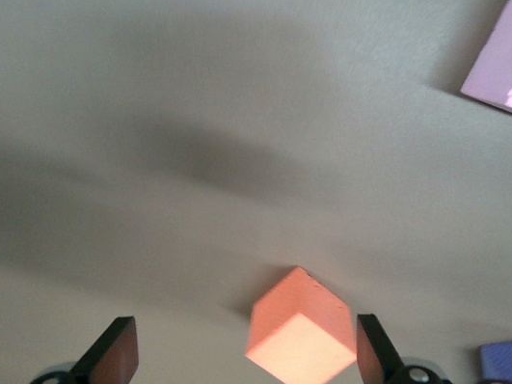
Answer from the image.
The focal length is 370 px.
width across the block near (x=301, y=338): 8.4 centimetres
